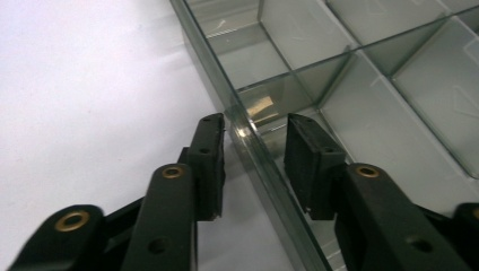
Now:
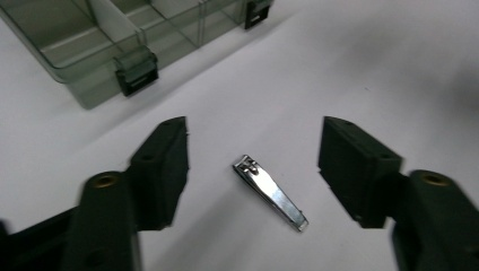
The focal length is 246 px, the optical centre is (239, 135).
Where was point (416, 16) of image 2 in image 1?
out of view
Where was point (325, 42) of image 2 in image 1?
out of view
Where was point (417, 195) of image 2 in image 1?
on the gripper
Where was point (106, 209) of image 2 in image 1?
on the gripper
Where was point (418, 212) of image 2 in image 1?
on the gripper
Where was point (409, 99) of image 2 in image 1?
out of view
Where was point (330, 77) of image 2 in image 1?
out of view
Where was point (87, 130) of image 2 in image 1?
out of view
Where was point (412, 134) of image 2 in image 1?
out of view
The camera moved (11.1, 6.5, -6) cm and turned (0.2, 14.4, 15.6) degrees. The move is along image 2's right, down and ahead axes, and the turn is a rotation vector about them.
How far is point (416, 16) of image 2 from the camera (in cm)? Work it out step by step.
Match in image 1: out of view, so can't triangulate
Estimated depth ≈ 28.4 cm
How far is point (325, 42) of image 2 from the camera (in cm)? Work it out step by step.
Match in image 1: out of view, so can't triangulate
Estimated depth ≈ 23.2 cm
